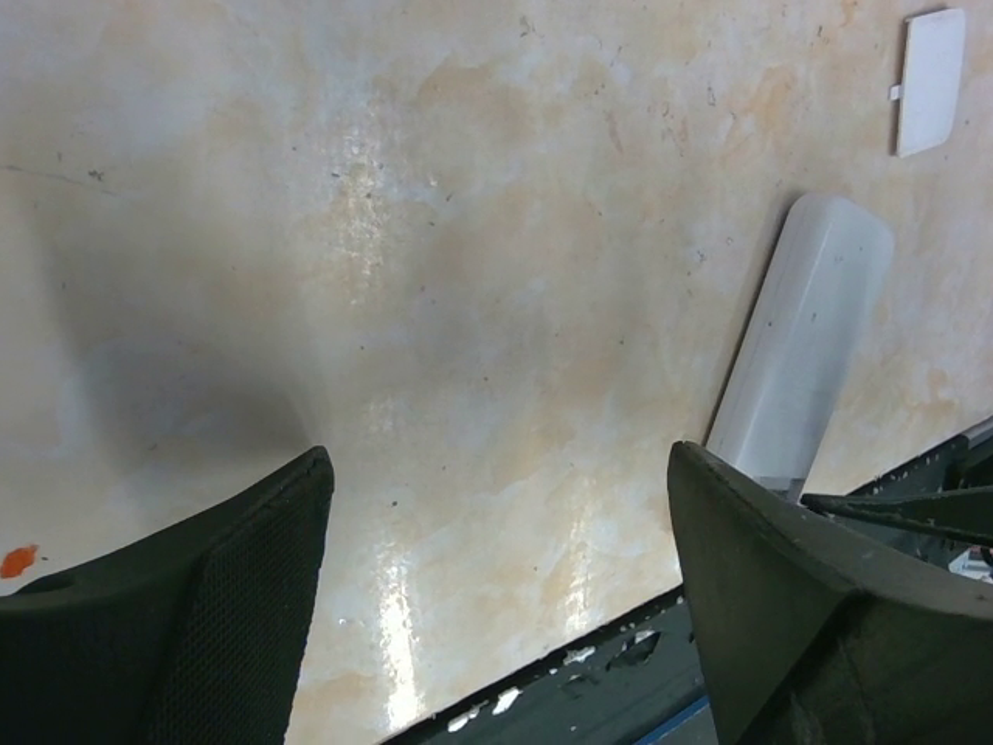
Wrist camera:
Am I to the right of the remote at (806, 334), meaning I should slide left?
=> No.
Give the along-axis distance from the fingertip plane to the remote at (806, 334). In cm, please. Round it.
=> About 8 centimeters, forward only.
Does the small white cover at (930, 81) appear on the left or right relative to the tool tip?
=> The answer is right.
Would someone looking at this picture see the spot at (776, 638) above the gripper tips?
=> No.
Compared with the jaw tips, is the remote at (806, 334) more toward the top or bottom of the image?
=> The remote at (806, 334) is nearer the top of the image than the jaw tips.
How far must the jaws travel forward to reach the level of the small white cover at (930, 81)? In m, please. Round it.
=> 0.16 meters or so.
